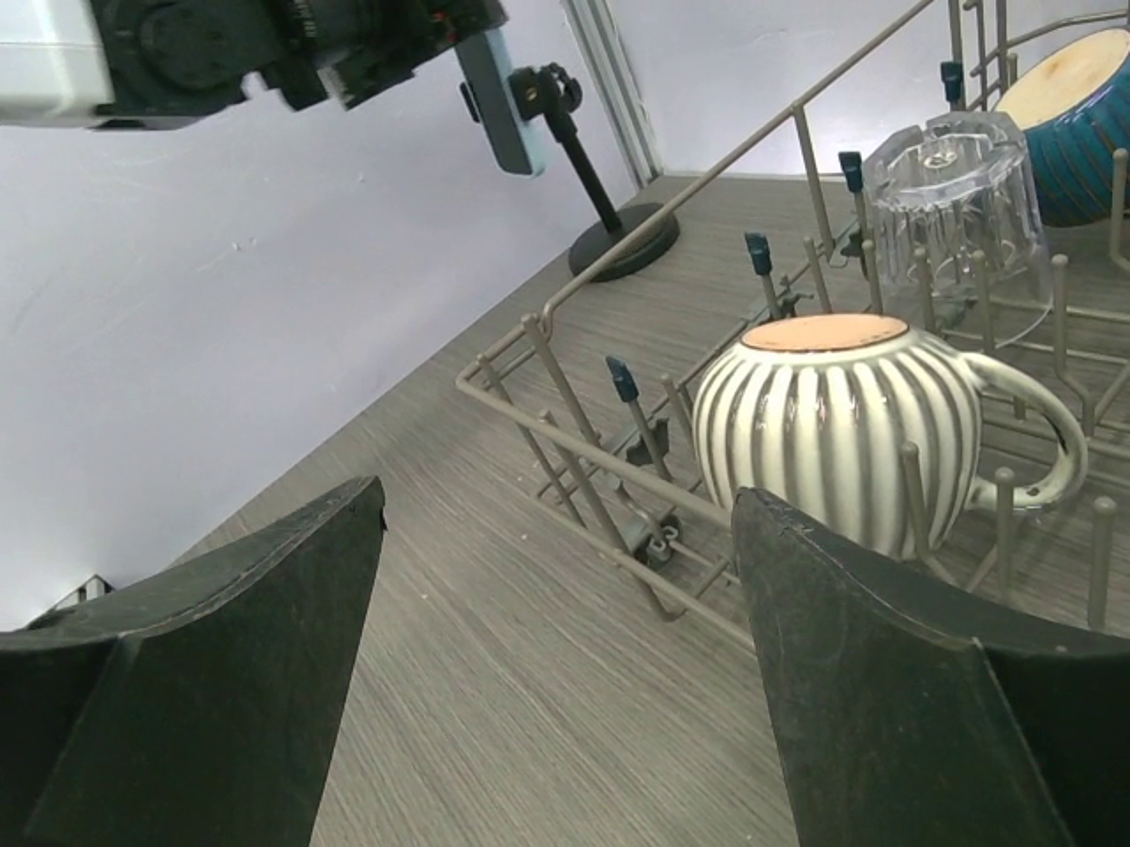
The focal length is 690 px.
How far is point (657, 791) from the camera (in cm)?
28.6
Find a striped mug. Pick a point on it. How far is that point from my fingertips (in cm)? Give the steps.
Where the fingertips would meet: at (554, 506), depth ≈ 14.9 cm
Striped mug: at (809, 406), depth ≈ 21.9 cm
Forward = object depth - fingertip depth = 21.9 - 14.9 = 7.0 cm
Right of the fingertips ≈ 8.0 cm
Down from the fingertips ≈ -2.3 cm
Distance = √(forward² + right² + down²) = √(7.0² + 8.0² + (-2.3)²) = 10.9 cm
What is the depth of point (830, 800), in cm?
9.7
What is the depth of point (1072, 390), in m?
0.327
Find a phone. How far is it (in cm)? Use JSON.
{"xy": [484, 57], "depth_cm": 53.2}
